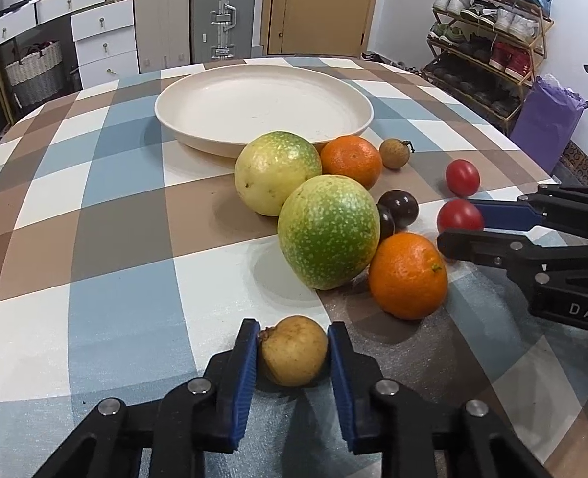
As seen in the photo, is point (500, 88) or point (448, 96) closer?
point (448, 96)

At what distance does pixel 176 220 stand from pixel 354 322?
0.441ft

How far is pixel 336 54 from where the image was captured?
8.871 ft

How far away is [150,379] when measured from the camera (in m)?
0.124

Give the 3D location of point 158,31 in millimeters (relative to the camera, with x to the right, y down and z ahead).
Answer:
(-837, -1302, 1403)

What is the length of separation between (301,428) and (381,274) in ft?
0.283

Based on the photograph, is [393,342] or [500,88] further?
[500,88]

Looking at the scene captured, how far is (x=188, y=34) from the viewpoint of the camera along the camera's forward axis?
1.512 metres

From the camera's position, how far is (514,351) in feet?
0.487

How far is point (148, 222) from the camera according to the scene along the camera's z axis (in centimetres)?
19.2

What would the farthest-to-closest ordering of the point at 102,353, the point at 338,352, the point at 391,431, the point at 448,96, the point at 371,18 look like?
the point at 371,18, the point at 448,96, the point at 102,353, the point at 338,352, the point at 391,431

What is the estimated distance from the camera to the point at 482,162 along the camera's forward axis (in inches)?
12.44

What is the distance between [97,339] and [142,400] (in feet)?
0.145

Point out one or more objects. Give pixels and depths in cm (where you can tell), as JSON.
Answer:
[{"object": "empty cream plate", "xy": [184, 106], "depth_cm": 29.4}, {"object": "small tan longan", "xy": [295, 357], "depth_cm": 10.6}, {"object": "shoe rack", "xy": [488, 18]}]

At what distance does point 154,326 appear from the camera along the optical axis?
0.143 metres

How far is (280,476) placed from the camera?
100 millimetres

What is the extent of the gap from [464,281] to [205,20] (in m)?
2.020

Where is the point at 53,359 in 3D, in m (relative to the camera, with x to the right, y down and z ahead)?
(-0.135, 0.065, 0.117)
